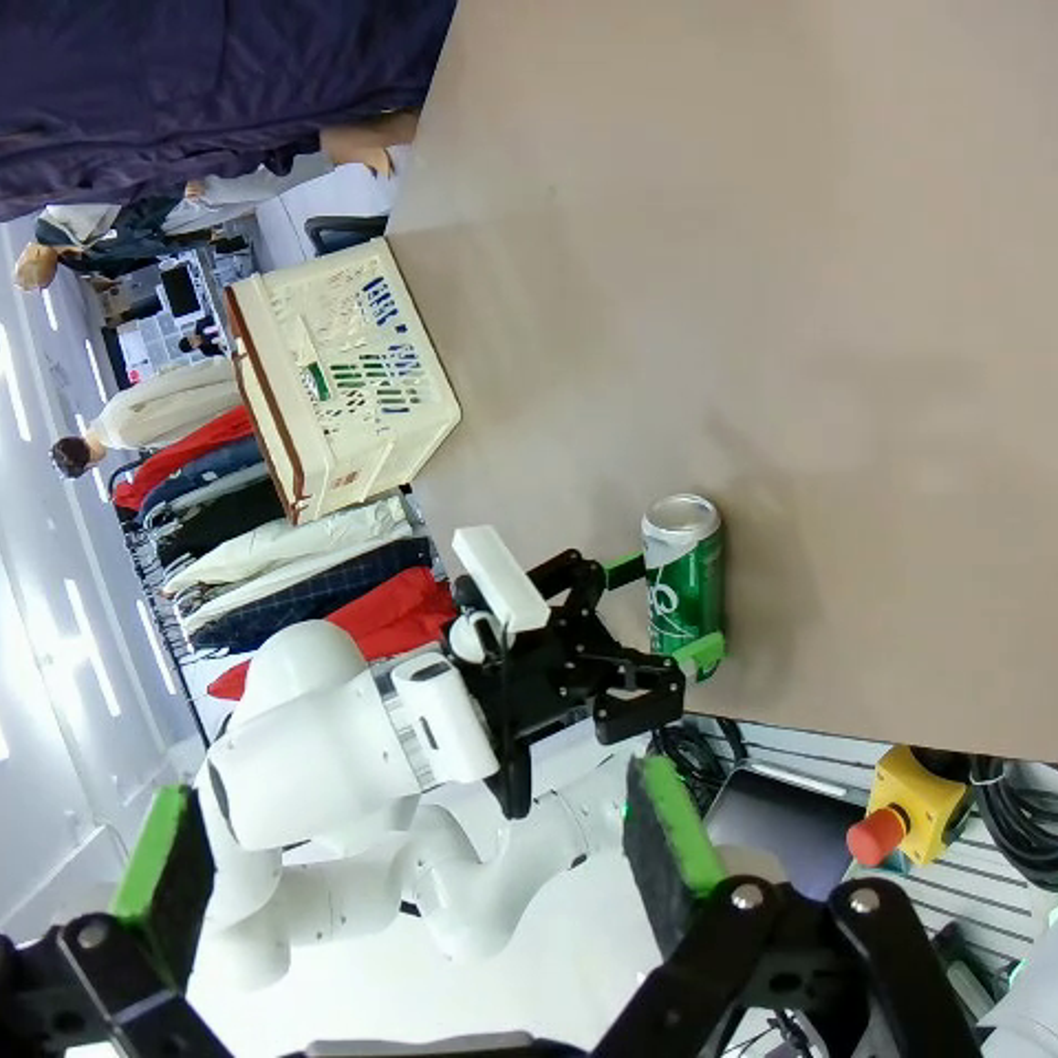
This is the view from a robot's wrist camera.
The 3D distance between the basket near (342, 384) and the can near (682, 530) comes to 50.3 centimeters.
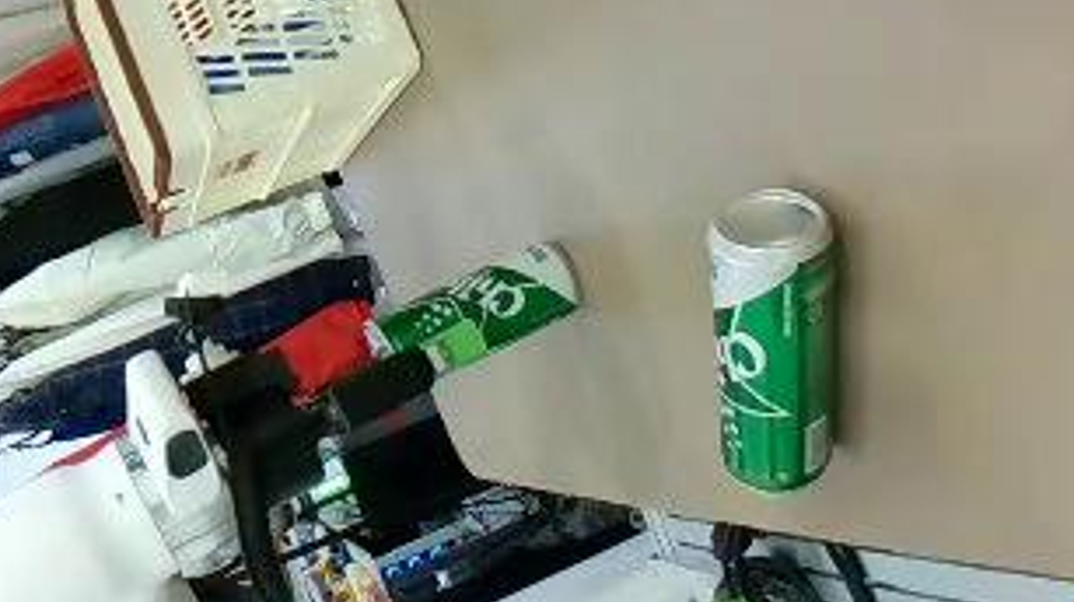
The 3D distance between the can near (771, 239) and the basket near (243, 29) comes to 47.8 centimeters.
